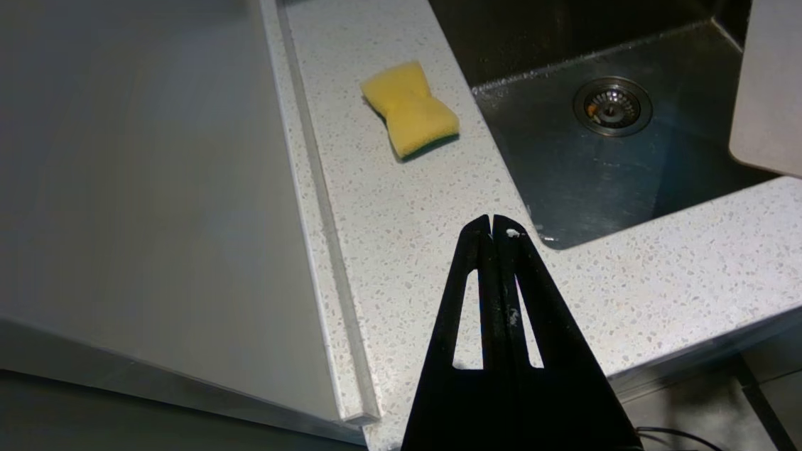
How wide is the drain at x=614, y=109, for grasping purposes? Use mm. 115 mm.
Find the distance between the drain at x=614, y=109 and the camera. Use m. 0.699 m.
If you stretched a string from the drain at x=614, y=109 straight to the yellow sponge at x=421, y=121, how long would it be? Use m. 0.415 m.
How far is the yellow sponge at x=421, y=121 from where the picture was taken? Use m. 0.400 m.
